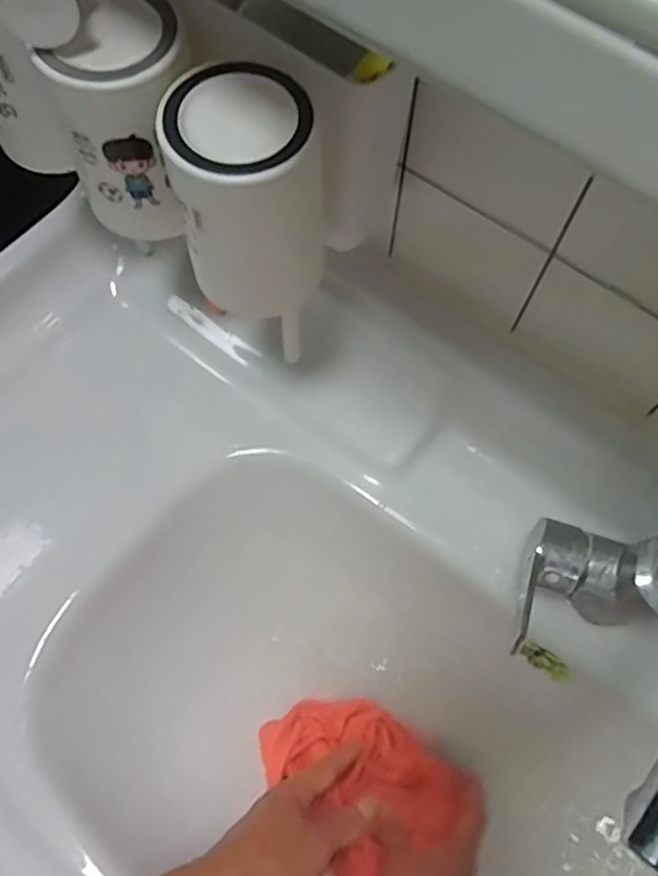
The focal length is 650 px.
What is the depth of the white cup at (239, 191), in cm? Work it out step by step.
Endpoints: (221, 62), (278, 318)
Actual span ≈ 13.2 cm
Span in pixels = sqrt((278 - 221)^2 + (318 - 62)^2) = 262 px
Distance from the camera = focal length * actual span / span in pixels = 650 * 13.2 / 262 = 32.7 cm
